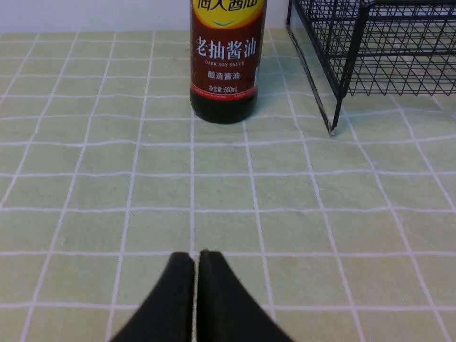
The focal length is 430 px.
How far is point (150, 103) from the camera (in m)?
0.43
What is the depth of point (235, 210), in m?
0.33
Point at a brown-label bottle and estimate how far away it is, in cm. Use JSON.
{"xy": [228, 20], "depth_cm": 33.3}
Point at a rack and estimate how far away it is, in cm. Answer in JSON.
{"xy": [375, 46], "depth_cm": 50.4}
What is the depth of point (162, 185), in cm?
34.6
